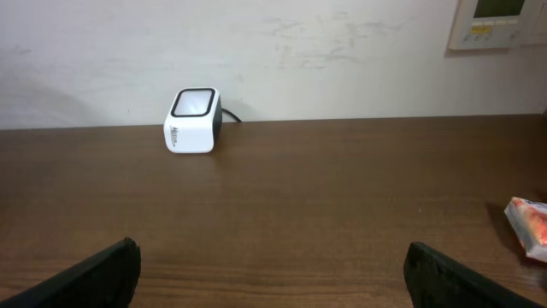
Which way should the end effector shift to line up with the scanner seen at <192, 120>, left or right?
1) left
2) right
1

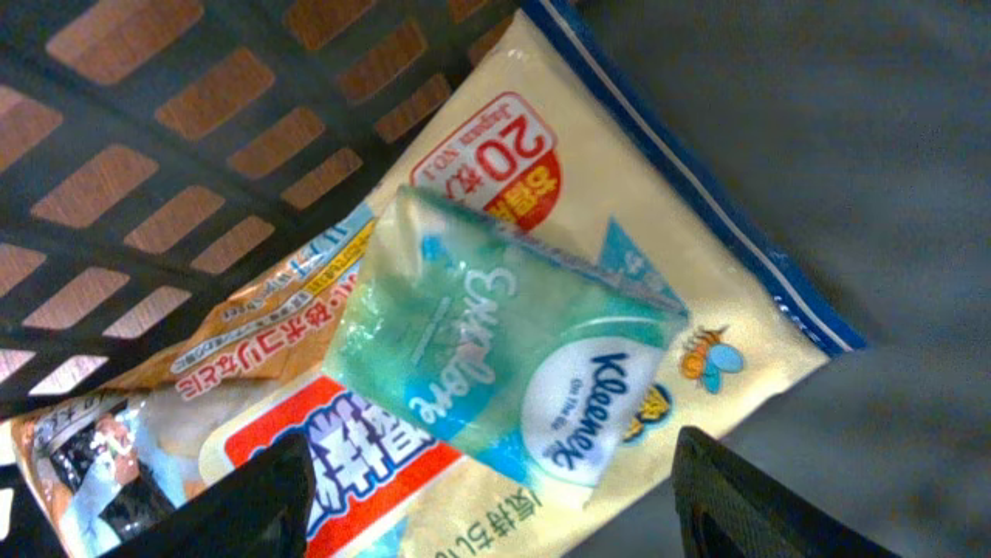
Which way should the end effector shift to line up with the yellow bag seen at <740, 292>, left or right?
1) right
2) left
1

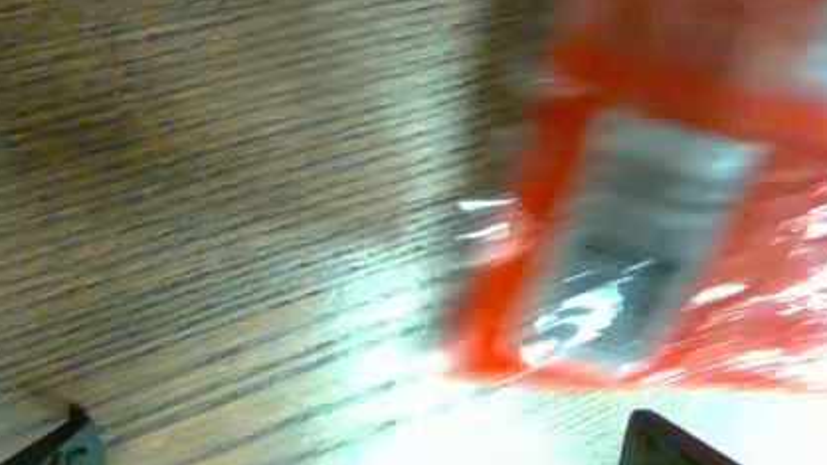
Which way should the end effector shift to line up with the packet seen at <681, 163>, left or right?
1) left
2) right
2

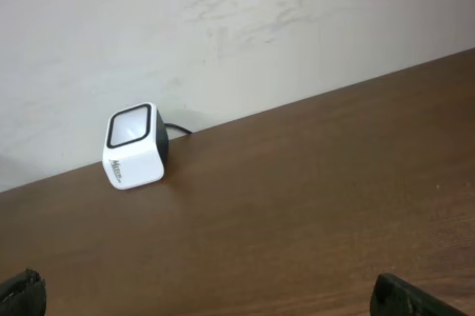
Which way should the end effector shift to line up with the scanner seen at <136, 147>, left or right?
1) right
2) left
2

